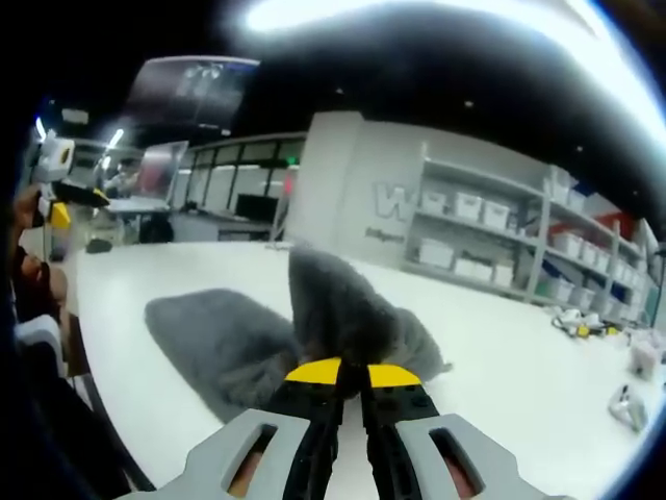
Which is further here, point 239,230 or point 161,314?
point 239,230

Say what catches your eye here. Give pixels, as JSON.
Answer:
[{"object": "towel", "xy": [333, 302]}]

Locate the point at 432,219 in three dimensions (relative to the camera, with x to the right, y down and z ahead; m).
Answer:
(1.092, -0.516, 2.644)

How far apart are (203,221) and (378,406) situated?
2.622 meters

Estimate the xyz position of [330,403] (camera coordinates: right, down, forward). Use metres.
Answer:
(-0.006, 0.052, 0.068)

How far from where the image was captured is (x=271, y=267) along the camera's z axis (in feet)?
2.157

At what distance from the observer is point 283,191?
2860mm

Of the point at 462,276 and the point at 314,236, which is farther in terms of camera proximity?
the point at 314,236

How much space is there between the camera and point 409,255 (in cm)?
264.9

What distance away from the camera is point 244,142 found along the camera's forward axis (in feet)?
12.779

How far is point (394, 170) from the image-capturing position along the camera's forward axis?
2.752 metres

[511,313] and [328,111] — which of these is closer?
[511,313]

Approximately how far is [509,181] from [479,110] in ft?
3.524

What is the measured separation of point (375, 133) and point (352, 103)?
2.113 feet

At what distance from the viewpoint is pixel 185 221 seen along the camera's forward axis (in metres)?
2.106

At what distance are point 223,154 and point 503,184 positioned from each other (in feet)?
17.386

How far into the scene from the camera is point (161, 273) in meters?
0.363

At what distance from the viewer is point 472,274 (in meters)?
2.216
